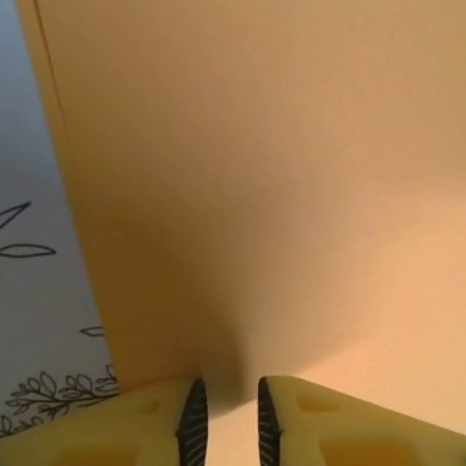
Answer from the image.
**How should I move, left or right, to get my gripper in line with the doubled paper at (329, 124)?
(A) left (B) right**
B

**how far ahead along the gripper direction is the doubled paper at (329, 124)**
1.3 cm

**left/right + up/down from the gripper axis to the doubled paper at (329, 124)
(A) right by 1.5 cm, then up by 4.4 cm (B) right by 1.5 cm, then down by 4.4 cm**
A

